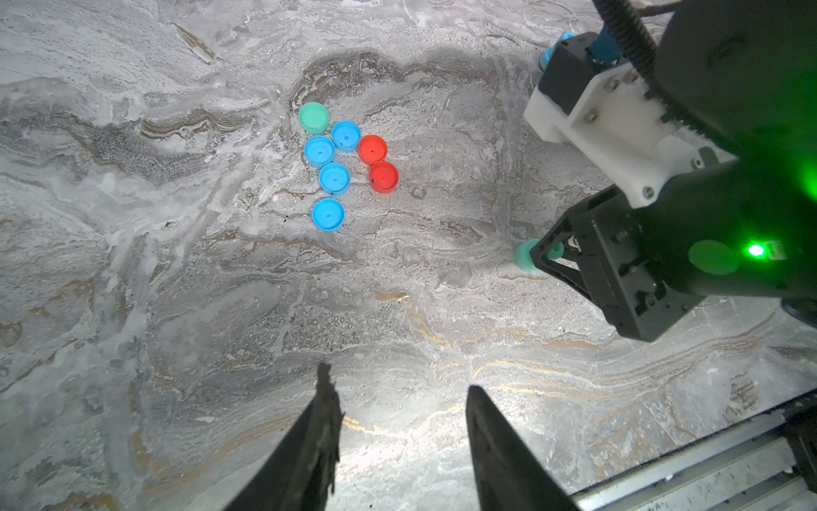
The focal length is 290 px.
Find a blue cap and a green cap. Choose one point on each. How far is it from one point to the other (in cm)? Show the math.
Blue cap: pixel (327, 211), depth ~ 24.0 cm
Green cap: pixel (313, 114), depth ~ 26.0 cm
Difference in the image plane ~ 8.6 cm
Depth difference = 26.0 - 24.0 = 2.0 cm
Distance = sqrt(difference in the image plane**2 + depth difference**2) = sqrt(8.6**2 + 2.0**2) = 8.8 cm
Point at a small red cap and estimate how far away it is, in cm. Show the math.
Pixel: (384, 176)
Opposite edges: (384, 161), (384, 193)
Apparent span = 193 - 161 = 32 px
Physical span ~ 2.7 cm
Depth = focal length * physical span / apparent span = 290 * 2.7 / 32 = 24.5 cm
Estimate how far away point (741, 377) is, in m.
0.27
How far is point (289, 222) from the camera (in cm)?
23.6
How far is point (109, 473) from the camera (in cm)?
17.8
